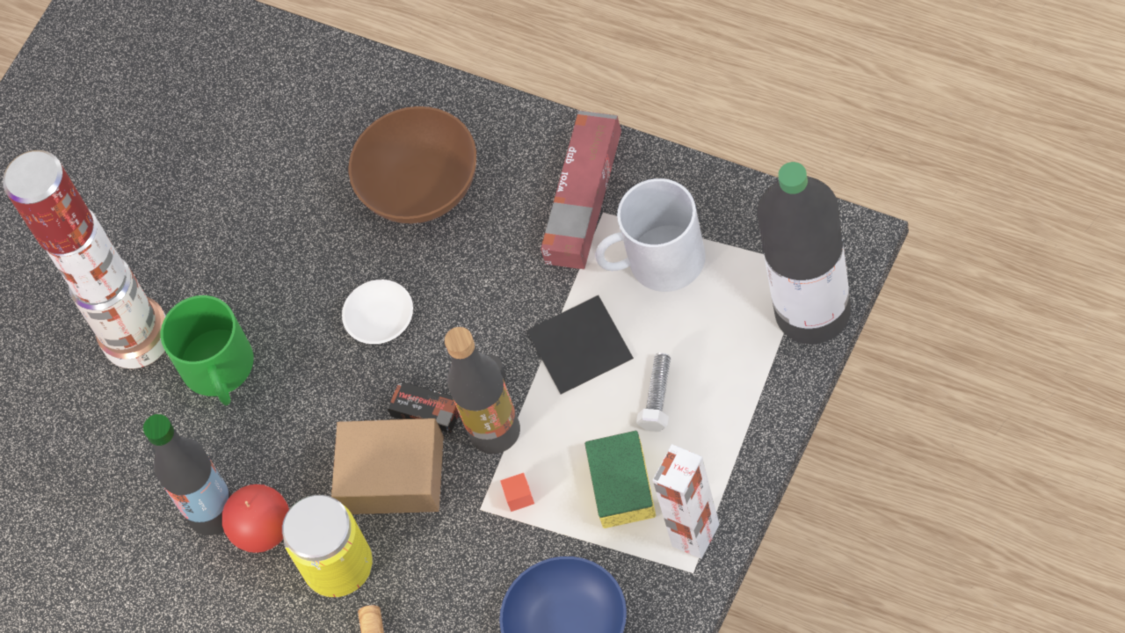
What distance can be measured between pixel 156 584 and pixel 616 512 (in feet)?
1.759

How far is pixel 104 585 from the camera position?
315.6 cm

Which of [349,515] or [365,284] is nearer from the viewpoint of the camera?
[349,515]

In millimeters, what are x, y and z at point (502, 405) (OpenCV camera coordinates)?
(-67, 99, 3077)

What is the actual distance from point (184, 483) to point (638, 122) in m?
1.361

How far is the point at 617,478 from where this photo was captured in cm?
308.0

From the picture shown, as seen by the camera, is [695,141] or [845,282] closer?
[845,282]

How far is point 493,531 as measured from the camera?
3115mm

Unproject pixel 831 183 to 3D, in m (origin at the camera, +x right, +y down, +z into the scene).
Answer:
(0.400, -0.198, 4.100)

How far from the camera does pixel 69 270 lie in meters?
3.087

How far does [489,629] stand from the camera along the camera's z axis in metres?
3.060

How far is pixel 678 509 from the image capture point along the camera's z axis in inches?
116.26

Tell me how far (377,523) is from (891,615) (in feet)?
3.056

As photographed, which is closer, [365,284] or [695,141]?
[365,284]

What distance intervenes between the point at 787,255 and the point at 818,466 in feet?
3.150

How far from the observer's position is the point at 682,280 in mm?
3207

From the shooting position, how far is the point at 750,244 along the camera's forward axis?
3.235 m

